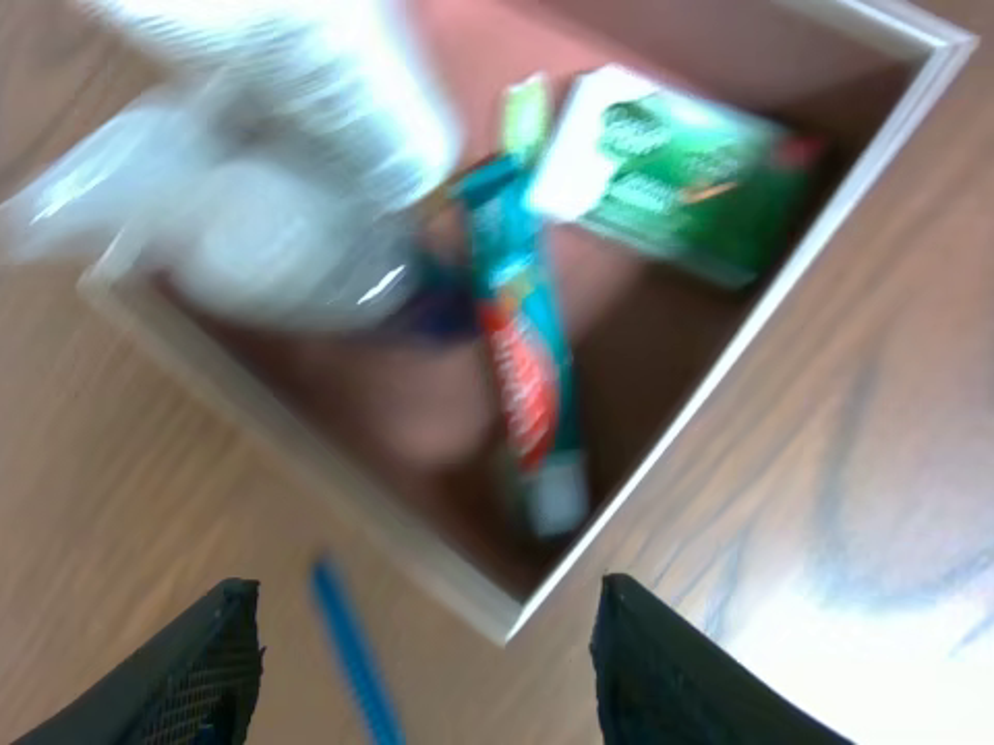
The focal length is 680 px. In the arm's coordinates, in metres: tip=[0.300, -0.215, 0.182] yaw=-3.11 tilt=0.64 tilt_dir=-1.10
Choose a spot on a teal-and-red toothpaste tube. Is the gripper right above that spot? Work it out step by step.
Teal-and-red toothpaste tube: at (527, 383)
Spot straight below the gripper: (542, 509)
Offset right in the image ≈ -0.005 m
Offset up in the image ≈ 0.048 m
Image right, in the arm's axes = (cos(yaw), sin(yaw)) = (cos(-3.11), sin(-3.11)) = (-1.000, -0.032)
Image up, in the arm's axes = (-sin(yaw), cos(yaw)) = (0.032, -1.000)
Move = offset right * image right + offset up * image up = -0.005 * (-1.000, -0.032) + 0.048 * (0.032, -1.000) = (0.007, -0.048) m
New position = tip + move = (0.300, -0.215) + (0.007, -0.048) = (0.307, -0.263) m
Distance to move = sqrt(0.007^2 + (-0.048)^2) = 0.049 m
Lined up (within 0.02 m)? 0.049 >= 0.02, so no
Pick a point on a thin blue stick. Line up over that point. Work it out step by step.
Thin blue stick: at (355, 663)
Spot straight below the gripper: (542, 509)
Offset right in the image ≈ -0.084 m
Offset up in the image ≈ -0.071 m
Image right, in the arm's axes = (cos(yaw), sin(yaw)) = (cos(-3.11), sin(-3.11)) = (-1.000, -0.032)
Image up, in the arm's axes = (-sin(yaw), cos(yaw)) = (0.032, -1.000)
Move = offset right * image right + offset up * image up = -0.084 * (-1.000, -0.032) + (-0.071) * (0.032, -1.000) = (0.082, 0.074) m
New position = tip + move = (0.300, -0.215) + (0.082, 0.074) = (0.382, -0.141) m
Distance to move = sqrt(0.082^2 + 0.074^2) = 0.110 m
Lined up to begin with (within 0.02 m)? 0.110 >= 0.02, so no
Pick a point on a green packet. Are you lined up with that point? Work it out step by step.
Green packet: at (667, 154)
Spot straight below the gripper: (542, 509)
Offset right in the image ≈ 0.048 m
Offset up in the image ≈ 0.130 m
Image right, in the arm's axes = (cos(yaw), sin(yaw)) = (cos(-3.11), sin(-3.11)) = (-1.000, -0.032)
Image up, in the arm's axes = (-sin(yaw), cos(yaw)) = (0.032, -1.000)
Move = offset right * image right + offset up * image up = 0.048 * (-1.000, -0.032) + 0.130 * (0.032, -1.000) = (-0.044, -0.132) m
New position = tip + move = (0.300, -0.215) + (-0.044, -0.132) = (0.256, -0.347) m
Distance to move = sqrt((-0.044)^2 + (-0.132)^2) = 0.139 m
Lined up (within 0.02 m)? 0.139 >= 0.02, so no
